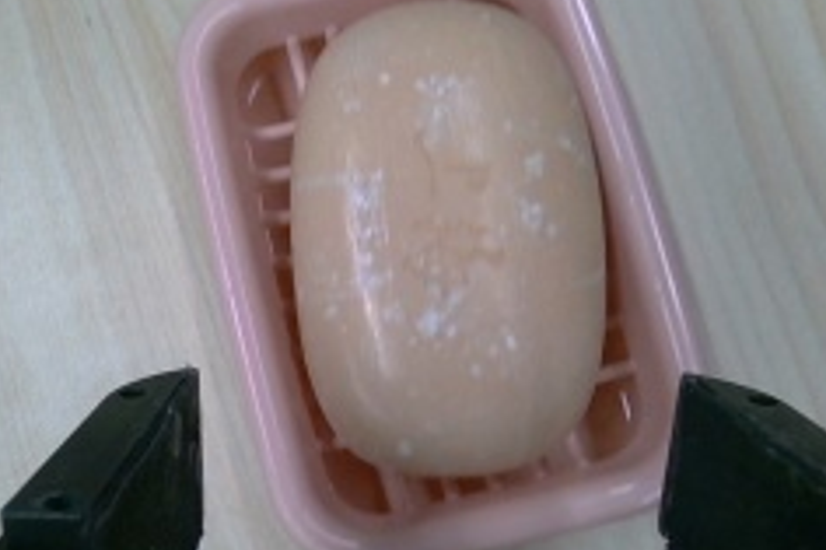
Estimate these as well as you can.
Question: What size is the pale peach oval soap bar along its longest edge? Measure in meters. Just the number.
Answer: 0.088

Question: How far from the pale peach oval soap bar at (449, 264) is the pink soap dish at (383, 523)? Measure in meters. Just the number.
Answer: 0.048

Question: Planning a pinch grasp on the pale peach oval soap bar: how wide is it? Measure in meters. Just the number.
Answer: 0.057

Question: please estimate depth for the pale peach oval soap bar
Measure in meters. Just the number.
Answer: 0.133

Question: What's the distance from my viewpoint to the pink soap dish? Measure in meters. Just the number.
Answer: 0.139

